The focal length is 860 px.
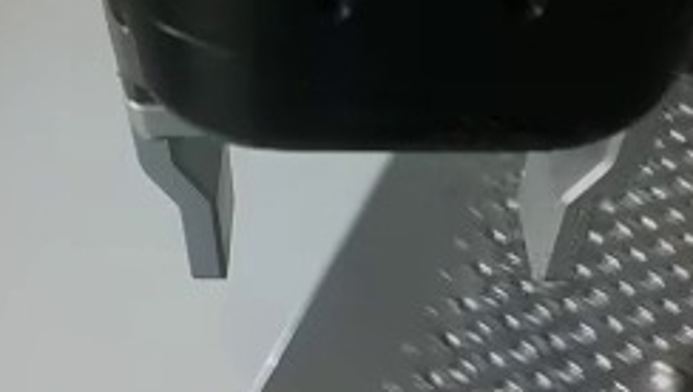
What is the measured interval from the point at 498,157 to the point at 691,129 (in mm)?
105

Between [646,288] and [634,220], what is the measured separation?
0.04m

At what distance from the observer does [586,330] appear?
0.38 meters

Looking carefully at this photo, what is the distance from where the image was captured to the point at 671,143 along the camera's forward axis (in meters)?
0.44

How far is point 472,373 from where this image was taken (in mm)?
359

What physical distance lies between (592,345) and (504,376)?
0.04 meters

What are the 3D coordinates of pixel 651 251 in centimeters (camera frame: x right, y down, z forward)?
(14.0, 2.6, 40.2)

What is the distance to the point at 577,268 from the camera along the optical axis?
15.53 inches

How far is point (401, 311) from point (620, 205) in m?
0.12

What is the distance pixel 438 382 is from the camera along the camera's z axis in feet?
1.17

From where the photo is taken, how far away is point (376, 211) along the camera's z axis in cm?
40.2

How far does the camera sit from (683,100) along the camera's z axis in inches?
18.06

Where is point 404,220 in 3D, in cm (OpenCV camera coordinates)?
(2.7, 1.1, 40.1)

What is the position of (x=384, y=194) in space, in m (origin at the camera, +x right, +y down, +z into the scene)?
(0.018, -0.001, 0.408)

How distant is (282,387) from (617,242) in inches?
6.71

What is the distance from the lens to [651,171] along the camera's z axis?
430 mm

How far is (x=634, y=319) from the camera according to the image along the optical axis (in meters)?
0.38
